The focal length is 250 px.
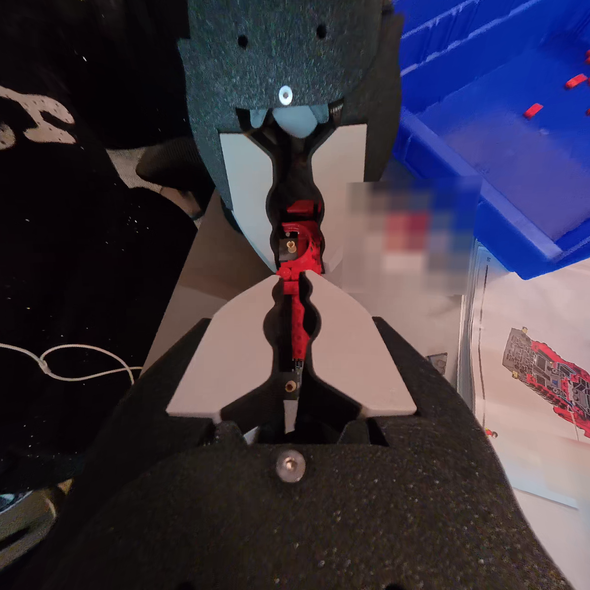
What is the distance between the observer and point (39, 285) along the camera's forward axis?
18.8 centimetres

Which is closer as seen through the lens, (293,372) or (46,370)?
(293,372)

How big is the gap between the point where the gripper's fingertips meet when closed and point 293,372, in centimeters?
5.8

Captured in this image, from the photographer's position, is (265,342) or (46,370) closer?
(265,342)

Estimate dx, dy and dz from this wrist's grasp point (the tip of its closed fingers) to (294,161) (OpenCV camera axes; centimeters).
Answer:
(0.1, -8.0, 2.2)

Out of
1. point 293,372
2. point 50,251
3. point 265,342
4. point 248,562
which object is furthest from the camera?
point 50,251

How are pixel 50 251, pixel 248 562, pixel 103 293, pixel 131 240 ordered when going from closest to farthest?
pixel 248 562
pixel 50 251
pixel 103 293
pixel 131 240

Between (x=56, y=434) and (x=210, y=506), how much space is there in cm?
27.4

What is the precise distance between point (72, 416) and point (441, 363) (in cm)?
32.0

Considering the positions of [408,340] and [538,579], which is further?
[408,340]

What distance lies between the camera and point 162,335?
0.218m

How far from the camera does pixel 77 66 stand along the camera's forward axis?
21.6 centimetres

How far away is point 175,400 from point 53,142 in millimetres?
254

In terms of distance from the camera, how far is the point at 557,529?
16.3 centimetres

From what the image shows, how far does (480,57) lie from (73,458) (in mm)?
562

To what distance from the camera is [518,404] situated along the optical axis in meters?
0.171

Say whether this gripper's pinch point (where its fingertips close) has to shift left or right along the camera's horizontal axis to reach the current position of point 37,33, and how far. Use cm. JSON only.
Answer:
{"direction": "left", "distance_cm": 20.0}

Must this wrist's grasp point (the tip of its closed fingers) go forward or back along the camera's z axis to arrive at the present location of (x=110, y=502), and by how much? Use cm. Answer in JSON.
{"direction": "back", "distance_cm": 9.9}

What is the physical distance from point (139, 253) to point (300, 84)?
0.743 feet

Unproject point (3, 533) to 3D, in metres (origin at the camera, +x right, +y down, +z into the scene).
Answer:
(-0.897, 0.733, 0.762)

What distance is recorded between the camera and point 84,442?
233 millimetres

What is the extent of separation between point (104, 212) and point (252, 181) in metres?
0.181

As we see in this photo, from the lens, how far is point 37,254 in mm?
185

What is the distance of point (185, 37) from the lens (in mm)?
190

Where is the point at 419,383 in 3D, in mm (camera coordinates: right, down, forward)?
(35, 25, 70)

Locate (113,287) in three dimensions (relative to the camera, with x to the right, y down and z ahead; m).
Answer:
(-0.170, -0.007, 0.232)

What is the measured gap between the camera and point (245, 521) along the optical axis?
0.140 ft
